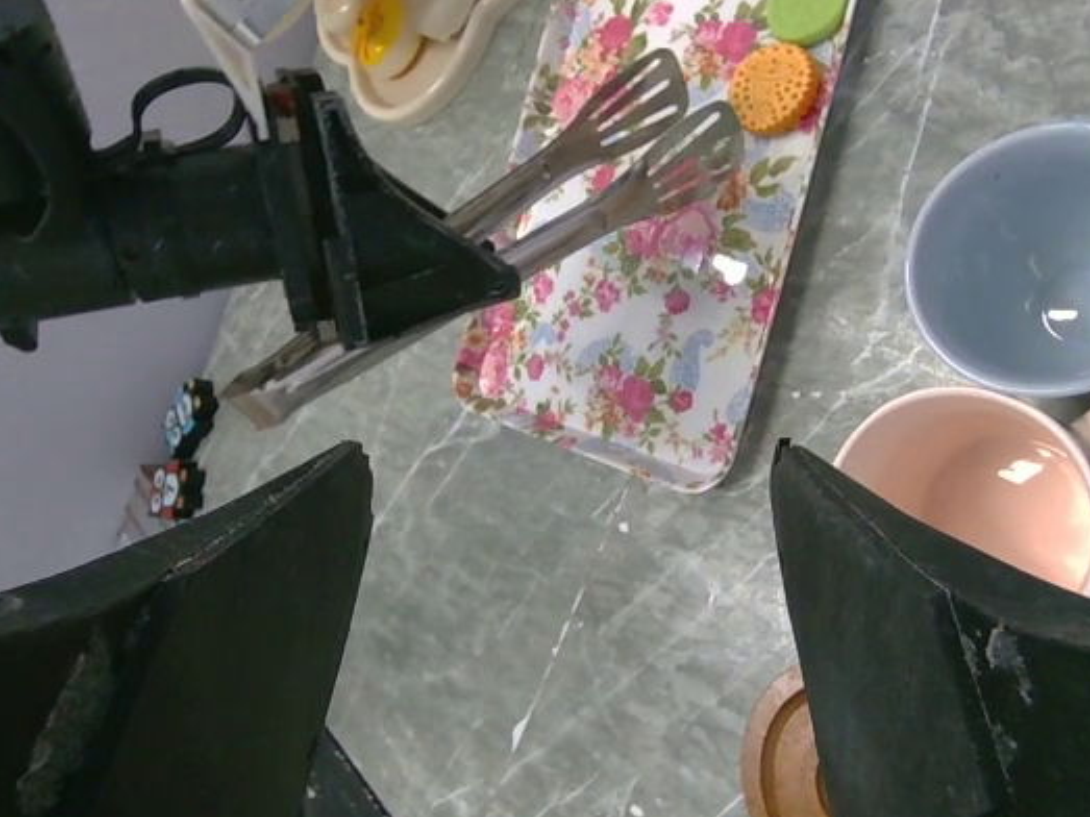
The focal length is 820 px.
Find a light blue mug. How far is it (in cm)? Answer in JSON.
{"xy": [1068, 249], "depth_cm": 29.5}
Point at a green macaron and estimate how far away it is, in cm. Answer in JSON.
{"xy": [807, 1], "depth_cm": 41.7}
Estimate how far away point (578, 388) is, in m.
0.48
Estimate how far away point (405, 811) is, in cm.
52.2
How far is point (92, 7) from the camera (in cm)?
65.5
